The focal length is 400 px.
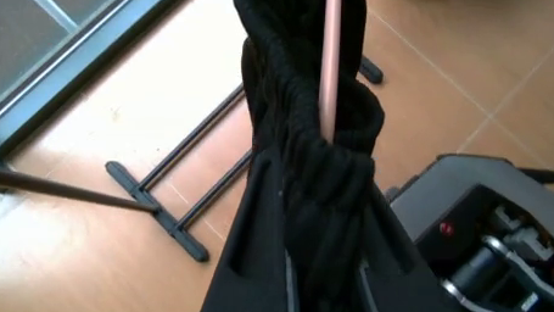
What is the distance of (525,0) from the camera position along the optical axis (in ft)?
4.308

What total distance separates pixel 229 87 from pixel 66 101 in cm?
50.3

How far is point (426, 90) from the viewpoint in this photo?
124.5cm

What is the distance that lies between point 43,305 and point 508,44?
160.7 cm

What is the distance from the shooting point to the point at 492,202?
93.5cm

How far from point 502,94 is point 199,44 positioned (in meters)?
0.958

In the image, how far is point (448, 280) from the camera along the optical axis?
2.920 feet

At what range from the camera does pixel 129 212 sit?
1.146 metres

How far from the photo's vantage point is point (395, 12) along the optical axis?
1.301 m

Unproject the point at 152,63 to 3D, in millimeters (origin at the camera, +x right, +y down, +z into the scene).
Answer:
(-385, -284, 1249)

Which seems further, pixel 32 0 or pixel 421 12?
pixel 421 12

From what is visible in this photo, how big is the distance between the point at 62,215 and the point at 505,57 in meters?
1.440

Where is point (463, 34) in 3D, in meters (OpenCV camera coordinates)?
(0.596, -0.387, 1.286)

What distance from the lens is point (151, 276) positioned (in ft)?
3.615

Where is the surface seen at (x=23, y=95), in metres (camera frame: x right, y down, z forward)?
(-0.743, -0.176, 1.172)

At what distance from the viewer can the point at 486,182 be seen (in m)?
0.920

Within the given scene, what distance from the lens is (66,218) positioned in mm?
1146

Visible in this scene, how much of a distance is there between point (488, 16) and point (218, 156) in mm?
977

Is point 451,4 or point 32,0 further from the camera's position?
point 451,4

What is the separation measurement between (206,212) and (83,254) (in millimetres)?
368
